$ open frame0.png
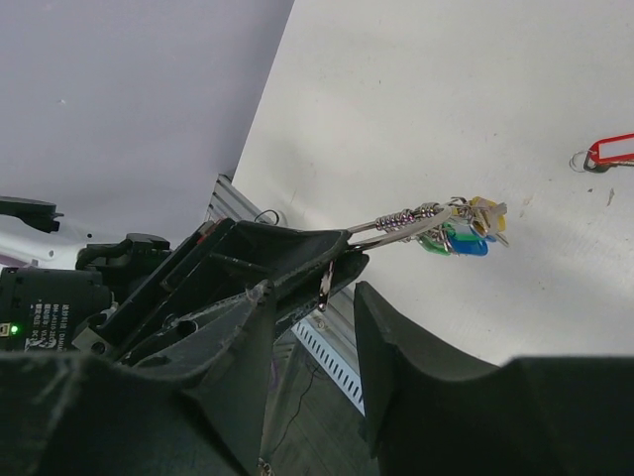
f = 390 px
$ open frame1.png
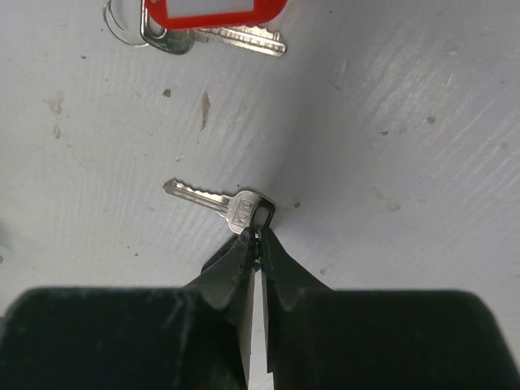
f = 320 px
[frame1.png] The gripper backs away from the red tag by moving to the right.
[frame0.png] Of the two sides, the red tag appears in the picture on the right.
